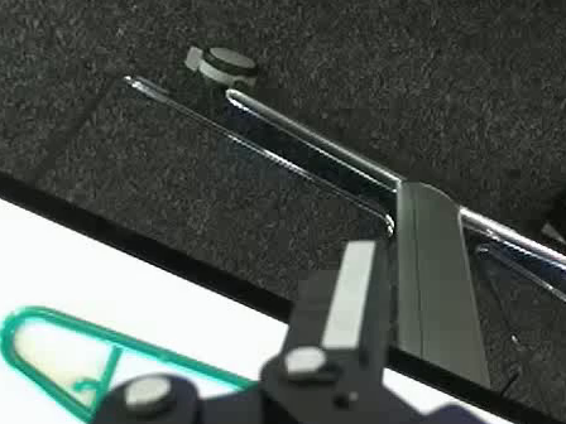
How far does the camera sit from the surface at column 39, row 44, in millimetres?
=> 1298
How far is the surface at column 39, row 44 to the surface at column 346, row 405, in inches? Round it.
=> 49
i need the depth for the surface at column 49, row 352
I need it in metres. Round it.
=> 0.55
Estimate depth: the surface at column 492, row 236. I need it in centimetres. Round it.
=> 125
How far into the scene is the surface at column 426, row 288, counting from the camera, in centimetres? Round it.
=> 88
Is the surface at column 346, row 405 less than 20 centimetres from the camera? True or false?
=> True.
